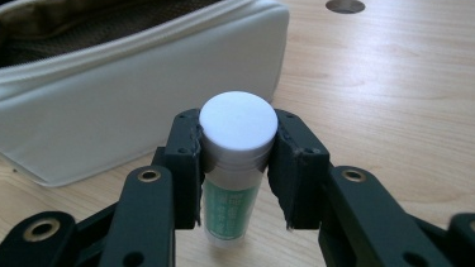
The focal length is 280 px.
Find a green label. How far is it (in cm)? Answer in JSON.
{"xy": [228, 203], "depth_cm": 10.8}
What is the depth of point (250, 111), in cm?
9.4
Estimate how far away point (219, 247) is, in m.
0.165
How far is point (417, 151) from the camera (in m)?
0.201
